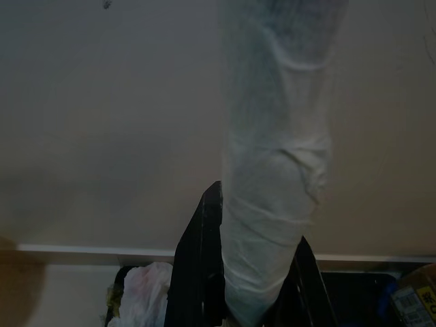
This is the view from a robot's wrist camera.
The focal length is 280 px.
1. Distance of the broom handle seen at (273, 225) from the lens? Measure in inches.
Maybe 2.3 in.
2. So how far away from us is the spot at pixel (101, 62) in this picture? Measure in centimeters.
Estimated at 32.8 cm.
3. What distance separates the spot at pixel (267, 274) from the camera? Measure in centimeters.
It's roughly 6.2 cm from the lens.
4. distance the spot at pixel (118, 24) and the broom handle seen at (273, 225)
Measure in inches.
The distance is about 12.3 in.
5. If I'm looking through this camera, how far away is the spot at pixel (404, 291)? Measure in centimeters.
Approximately 77.9 cm.
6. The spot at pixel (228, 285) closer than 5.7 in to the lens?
yes
